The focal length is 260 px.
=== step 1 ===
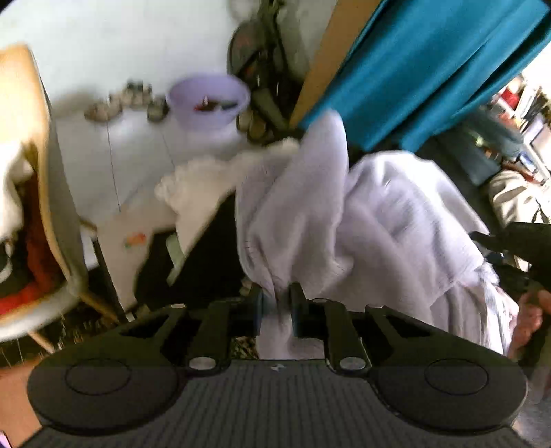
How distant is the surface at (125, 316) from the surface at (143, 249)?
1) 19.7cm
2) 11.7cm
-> 2)
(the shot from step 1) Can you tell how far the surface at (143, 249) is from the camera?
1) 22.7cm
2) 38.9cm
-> 2)
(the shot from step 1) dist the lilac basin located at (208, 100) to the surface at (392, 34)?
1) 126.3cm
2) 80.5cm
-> 1)
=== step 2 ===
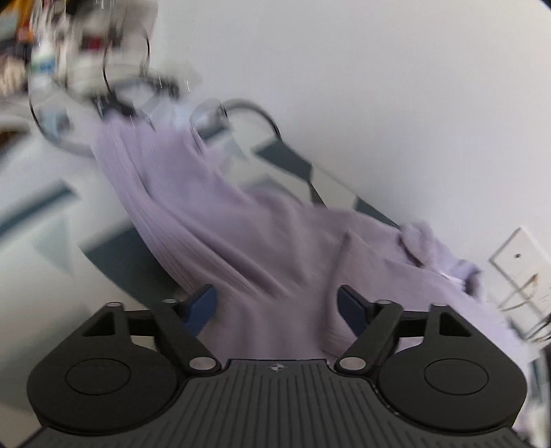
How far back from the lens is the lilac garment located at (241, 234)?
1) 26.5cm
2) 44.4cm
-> 1)
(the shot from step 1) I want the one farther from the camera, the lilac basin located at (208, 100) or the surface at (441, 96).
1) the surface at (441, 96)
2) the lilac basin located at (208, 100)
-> 2)
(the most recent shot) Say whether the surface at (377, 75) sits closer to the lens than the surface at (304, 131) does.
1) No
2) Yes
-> 2)
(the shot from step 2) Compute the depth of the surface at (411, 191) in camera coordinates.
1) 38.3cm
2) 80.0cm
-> 1)
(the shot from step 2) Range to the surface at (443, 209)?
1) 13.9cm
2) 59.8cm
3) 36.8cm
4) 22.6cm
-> 3)
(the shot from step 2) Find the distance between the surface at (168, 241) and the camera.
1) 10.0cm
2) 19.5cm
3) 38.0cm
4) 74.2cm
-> 2)
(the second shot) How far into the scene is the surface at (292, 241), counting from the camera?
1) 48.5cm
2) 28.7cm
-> 2)
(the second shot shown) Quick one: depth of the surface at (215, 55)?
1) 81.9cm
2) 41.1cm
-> 2)
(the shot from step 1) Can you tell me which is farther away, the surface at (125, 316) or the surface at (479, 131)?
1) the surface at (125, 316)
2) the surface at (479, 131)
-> 2)
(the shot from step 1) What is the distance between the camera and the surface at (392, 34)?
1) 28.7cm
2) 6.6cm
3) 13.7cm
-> 1)
